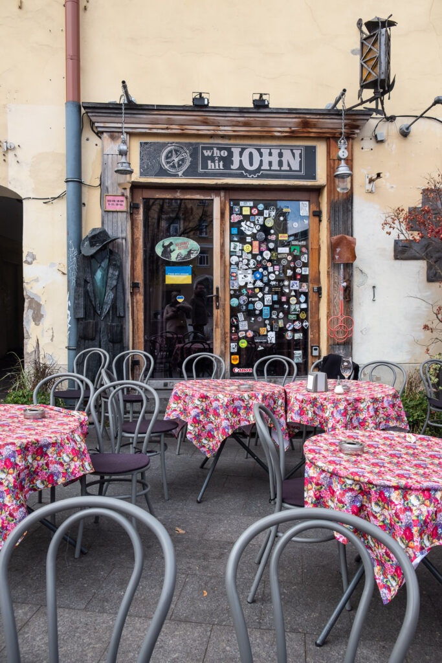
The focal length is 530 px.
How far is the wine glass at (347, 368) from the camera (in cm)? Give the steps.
Edge pixels: (348, 357), (346, 379)
Physical span: about 18.4 cm
Span in the image = sqrt((348 - 346)^2 + (379 - 357)^2) = 22 px
Distance from the camera = focal length * physical span / span in the image = 530 * 18.4 / 22 = 443.3 cm
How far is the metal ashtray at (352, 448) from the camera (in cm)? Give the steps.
Edge pixels: (338, 445), (364, 449)
Physical span: about 11.7 cm
Span in the image = sqrt((364 - 338)^2 + (449 - 445)^2) = 26 px
Distance from the camera = focal length * physical span / span in the image = 530 * 11.7 / 26 = 238.5 cm
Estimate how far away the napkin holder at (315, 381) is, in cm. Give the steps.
Edge pixels: (306, 381), (327, 381)
Physical span: about 15.7 cm
Span in the image = 327 - 306 = 21 px
Distance from the camera = focal length * physical span / span in the image = 530 * 15.7 / 21 = 396.2 cm
